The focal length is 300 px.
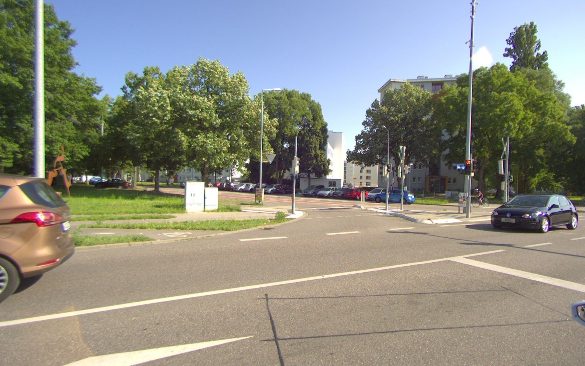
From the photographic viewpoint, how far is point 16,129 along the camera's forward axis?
2996 cm

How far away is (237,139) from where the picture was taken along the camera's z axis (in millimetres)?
24928

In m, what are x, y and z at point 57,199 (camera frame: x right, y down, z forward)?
(-2.99, 0.18, 3.77)

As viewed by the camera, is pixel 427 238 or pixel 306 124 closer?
pixel 427 238

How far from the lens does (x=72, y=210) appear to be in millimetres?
3975

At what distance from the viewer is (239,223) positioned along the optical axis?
1097 centimetres

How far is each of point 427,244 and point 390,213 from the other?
30.5ft

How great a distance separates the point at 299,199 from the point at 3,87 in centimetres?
3069

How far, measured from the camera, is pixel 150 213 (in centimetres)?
1365

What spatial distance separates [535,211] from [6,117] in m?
41.7

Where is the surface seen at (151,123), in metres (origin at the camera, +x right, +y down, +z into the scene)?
(-11.37, -4.67, 23.91)

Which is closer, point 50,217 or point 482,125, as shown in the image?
point 50,217

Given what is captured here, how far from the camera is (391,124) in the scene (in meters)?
44.6

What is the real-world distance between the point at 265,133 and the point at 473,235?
22.4 m

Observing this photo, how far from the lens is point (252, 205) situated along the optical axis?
792 inches

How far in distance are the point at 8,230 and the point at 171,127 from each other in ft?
65.5

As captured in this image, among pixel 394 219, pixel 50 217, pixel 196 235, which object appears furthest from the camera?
pixel 394 219

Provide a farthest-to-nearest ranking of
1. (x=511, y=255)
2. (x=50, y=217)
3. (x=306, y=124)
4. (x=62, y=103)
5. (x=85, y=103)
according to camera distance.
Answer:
(x=306, y=124) → (x=85, y=103) → (x=62, y=103) → (x=511, y=255) → (x=50, y=217)

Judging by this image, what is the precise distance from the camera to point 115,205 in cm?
426

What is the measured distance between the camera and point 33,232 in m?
3.69

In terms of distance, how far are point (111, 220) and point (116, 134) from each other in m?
35.9

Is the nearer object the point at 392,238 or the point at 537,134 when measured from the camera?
the point at 392,238

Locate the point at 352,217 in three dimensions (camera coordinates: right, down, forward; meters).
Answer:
(2.68, 1.47, 13.98)
